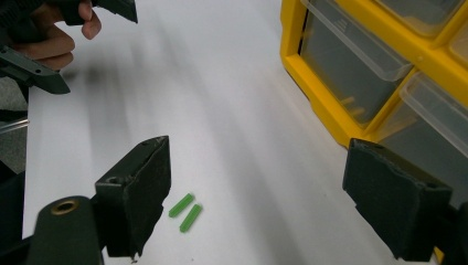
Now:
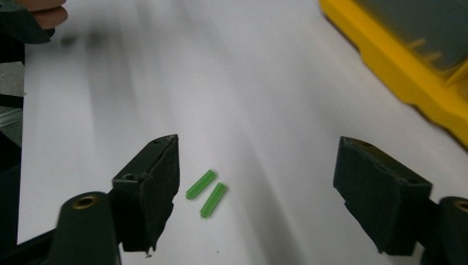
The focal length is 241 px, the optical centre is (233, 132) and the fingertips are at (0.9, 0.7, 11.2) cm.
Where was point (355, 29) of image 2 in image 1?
[306, 85]
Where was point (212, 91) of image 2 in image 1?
[193, 127]
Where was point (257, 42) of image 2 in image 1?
[232, 87]
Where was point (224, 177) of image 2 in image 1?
[200, 200]
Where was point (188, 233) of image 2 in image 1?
[169, 244]
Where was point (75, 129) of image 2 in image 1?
[75, 155]
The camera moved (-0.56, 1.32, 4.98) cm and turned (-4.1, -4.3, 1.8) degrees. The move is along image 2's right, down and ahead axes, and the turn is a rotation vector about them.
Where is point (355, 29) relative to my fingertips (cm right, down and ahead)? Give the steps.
Same point in image 1: (306, 85)
Lens distortion: small
With the camera's turn undone = (306, 85) rotated by (4.1, 4.3, -1.8) degrees = (326, 63)
Shift in y = 63 - 29 = 34 px
Pixels from centre = 63 - 132 = -69 px
Depth = (focal length * move down - pixels from centre * move ahead) / shift = (241 * 1.32 - (-69) * 4.98) / 34 = (318.12 - (-343.62)) / 34 = 661.74 / 34 = 19.5 cm
Right of the camera = (x - centre x) * depth / focal length = (355 - 233) * 19.5 / 241 = 9.9 cm
Down from the camera = (y - centre y) * depth / focal length = (29 - 132) * 19.5 / 241 = -8.3 cm
From the fingertips = (right, down, depth) - fingertips = (9.9, -8.3, 19.5) - (0.9, 0.7, 11.2) = (9.0, -9.0, 8.3) cm
Would closing now pinch that exact spot? no
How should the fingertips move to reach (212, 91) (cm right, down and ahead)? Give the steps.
Same point in image 1: (193, 127)
Lens distortion: small
With the camera's turn undone = (193, 127) rotated by (4.1, 4.3, -1.8) degrees = (211, 111)
Shift in y = 111 - 91 = 20 px
Pixels from centre = 111 - 132 = -21 px
Depth = (focal length * move down - pixels from centre * move ahead) / shift = (241 * 1.32 - (-21) * 4.98) / 20 = (318.12 - (-104.58)) / 20 = 422.7 / 20 = 21.1 cm
Right of the camera = (x - centre x) * depth / focal length = (212 - 233) * 21.1 / 241 = -1.8 cm
Down from the camera = (y - centre y) * depth / focal length = (91 - 132) * 21.1 / 241 = -3.6 cm
From the fingertips = (right, down, depth) - fingertips = (-1.8, -3.6, 21.1) - (0.9, 0.7, 11.2) = (-2.7, -4.3, 9.9) cm
Would closing now pinch that exact spot? no
